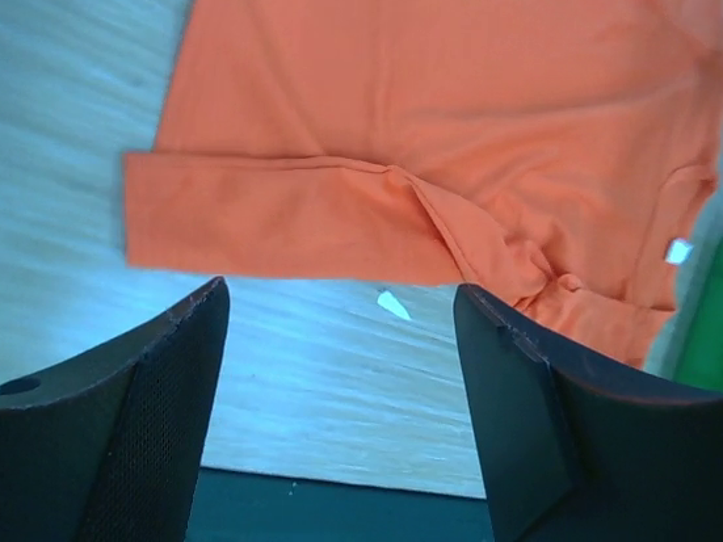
[request] Give the distance from the end effector fingertips to the shirt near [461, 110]. [cm]
[reply] 29.2 cm
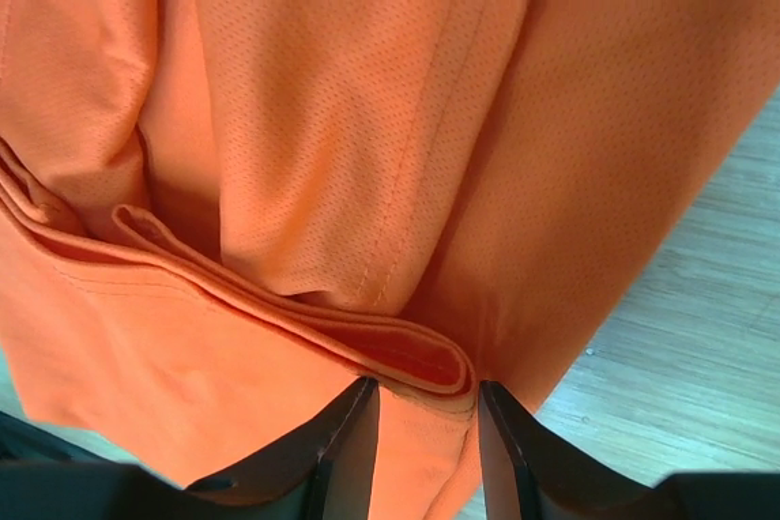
[request] Give the distance from the end effector fingertips to the orange cloth near [406, 361]. [cm]
[reply] 1.0 cm
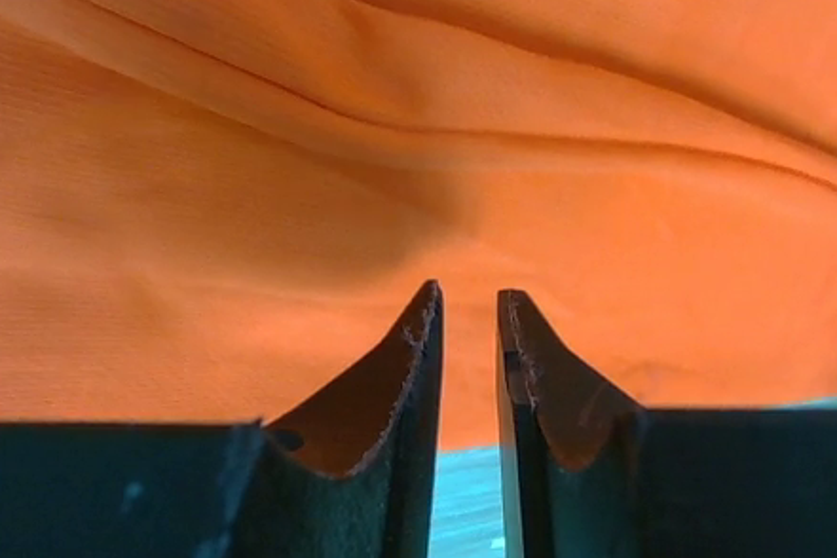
[request] Give the distance from the end effector fingertips to the orange t-shirt near [488, 29]. [cm]
[reply] 5.2 cm
